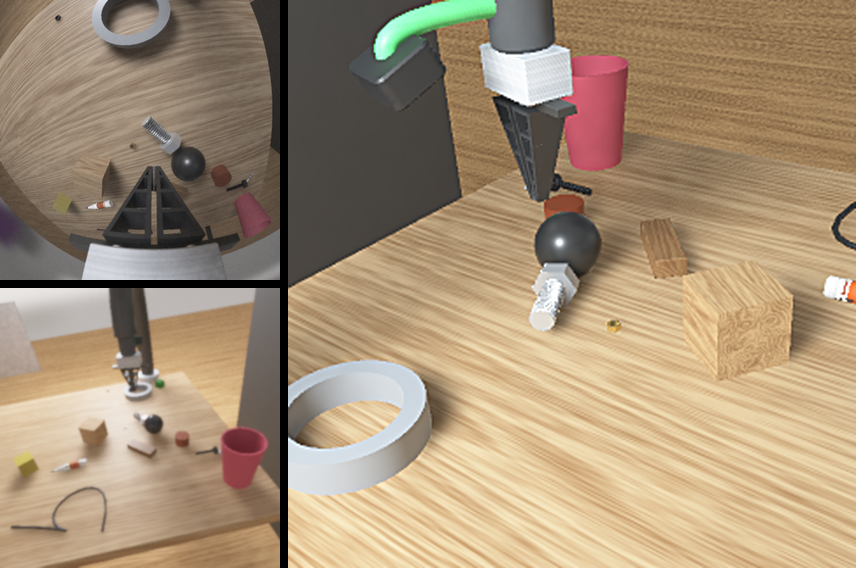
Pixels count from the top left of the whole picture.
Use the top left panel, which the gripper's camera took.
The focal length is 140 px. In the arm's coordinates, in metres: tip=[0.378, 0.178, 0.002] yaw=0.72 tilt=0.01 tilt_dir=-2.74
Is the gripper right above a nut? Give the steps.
Nut: at (132, 147)
Spot straight below the gripper: (154, 133)
Offset right in the picture ≈ -0.036 m
Offset up in the picture ≈ -0.036 m
Picture right, in the arm's axes = (cos(yaw), sin(yaw)) = (cos(0.72), sin(0.72)) = (0.752, 0.659)
Picture up, in the arm's axes = (-sin(yaw), cos(yaw)) = (-0.659, 0.752)
Move = offset right × picture right + offset up × picture up = -0.036 × (0.752, 0.659) + (-0.036) × (-0.659, 0.752) = (-0.003, -0.051) m
New position = tip + move = (0.378, 0.178) + (-0.003, -0.051) = (0.375, 0.127) m
Distance to move = √((-0.003)² + (-0.051)²) = 0.051 m
Lined up (within 0.02 m)? 0.051 ≥ 0.02, so no
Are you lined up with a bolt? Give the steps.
Bolt: at (163, 136)
Spot straight below the gripper: (154, 133)
Offset right in the picture ≈ 0.012 m
Offset up in the picture ≈ -0.006 m
Picture right, in the arm's axes = (cos(yaw), sin(yaw)) = (cos(0.72), sin(0.72)) = (0.752, 0.659)
Picture up, in the arm's axes = (-sin(yaw), cos(yaw)) = (-0.659, 0.752)
Move = offset right × picture right + offset up × picture up = 0.012 × (0.752, 0.659) + (-0.006) × (-0.659, 0.752) = (0.013, 0.003) m
New position = tip + move = (0.378, 0.178) + (0.013, 0.003) = (0.391, 0.181) m
Distance to move = √(0.013² + 0.003²) = 0.013 m
Lined up (within 0.02 m)? 0.013 < 0.02, so yes
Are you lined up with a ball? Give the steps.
Ball: at (188, 164)
Spot straight below the gripper: (154, 133)
Offset right in the picture ≈ 0.048 m
Offset up in the picture ≈ -0.036 m
Picture right, in the arm's axes = (cos(yaw), sin(yaw)) = (cos(0.72), sin(0.72)) = (0.752, 0.659)
Picture up, in the arm's axes = (-sin(yaw), cos(yaw)) = (-0.659, 0.752)
Move = offset right × picture right + offset up × picture up = 0.048 × (0.752, 0.659) + (-0.036) × (-0.659, 0.752) = (0.060, 0.005) m
New position = tip + move = (0.378, 0.178) + (0.060, 0.005) = (0.438, 0.183) m
Distance to move = √(0.060² + 0.005²) = 0.060 m
Lined up (within 0.02 m)? 0.060 ≥ 0.02, so no
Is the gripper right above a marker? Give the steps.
Marker: at (101, 204)
Spot straight below the gripper: (154, 133)
Offset right in the picture ≈ -0.127 m
Offset up in the picture ≈ -0.192 m
Picture right, in the arm's axes = (cos(yaw), sin(yaw)) = (cos(0.72), sin(0.72)) = (0.752, 0.659)
Picture up, in the arm's axes = (-sin(yaw), cos(yaw)) = (-0.659, 0.752)
Move = offset right × picture right + offset up × picture up = -0.127 × (0.752, 0.659) + (-0.192) × (-0.659, 0.752) = (0.031, -0.228) m
New position = tip + move = (0.378, 0.178) + (0.031, -0.228) = (0.409, -0.050) m
Distance to move = √(0.031² + (-0.228)²) = 0.230 m
Lined up (within 0.02 m)? 0.230 ≥ 0.02, so no
